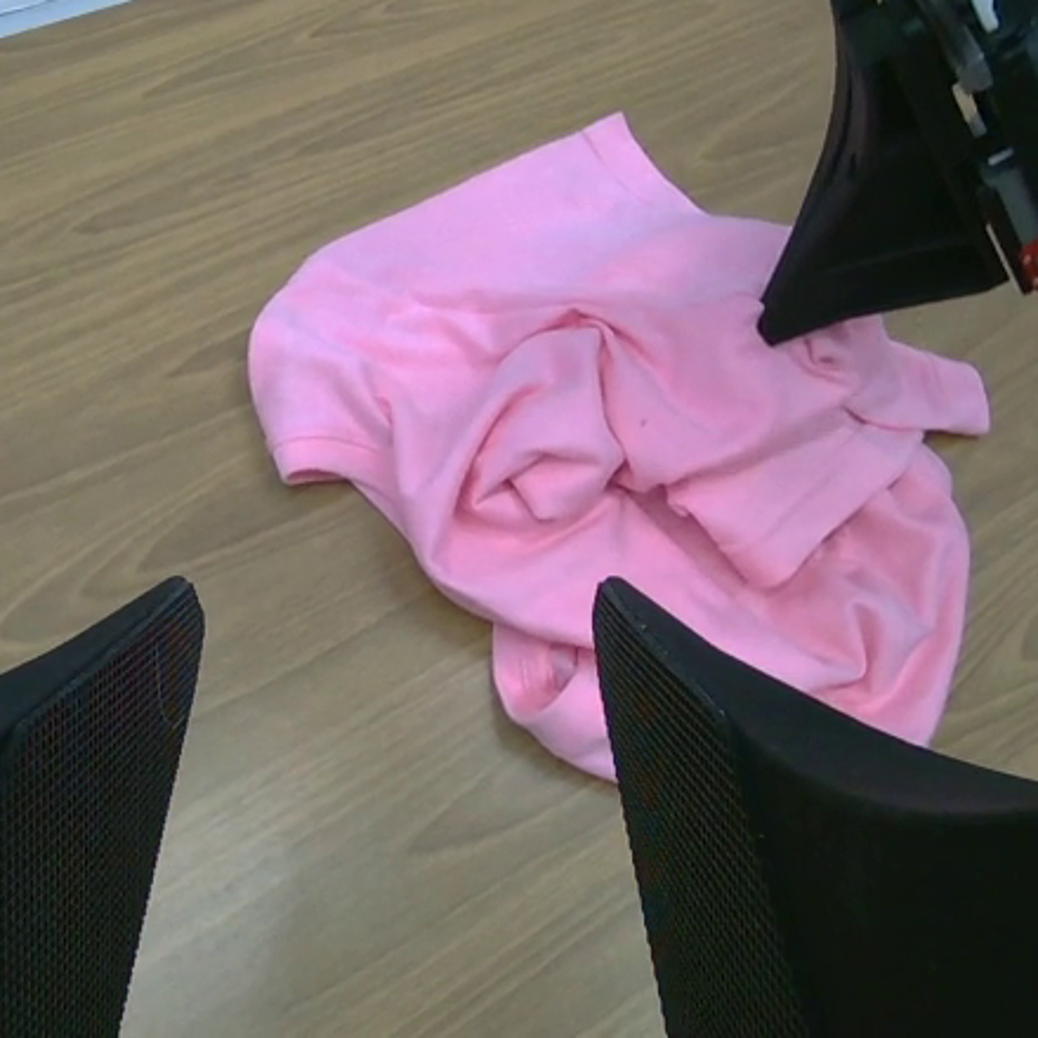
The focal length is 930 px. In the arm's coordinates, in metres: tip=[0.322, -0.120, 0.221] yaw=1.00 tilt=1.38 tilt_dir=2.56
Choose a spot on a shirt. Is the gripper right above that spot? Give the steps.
Shirt: pixel (614, 425)
Going straight down, the gripper lands at: (373, 799)
Error right in the picture ≈ 0.089 m
Error up in the picture ≈ 0.132 m
Picture right, in the arm's axes = (cos(yaw), sin(yaw)) = (cos(1.00), sin(1.00)) = (0.540, 0.841)
Picture up, in the arm's axes = (-sin(yaw), cos(yaw)) = (-0.841, 0.540)
Move = error right · picture right + error up · picture up = 0.089 · (0.540, 0.841) + 0.132 · (-0.841, 0.540) = (-0.063, 0.146) m
Goal = tip + move = (0.322, -0.120) + (-0.063, 0.146) = (0.259, 0.026) m
Distance to move = √((-0.063)² + 0.146²) = 0.159 m
Lined up (within 0.02 m)? 0.159 ≥ 0.02, so no
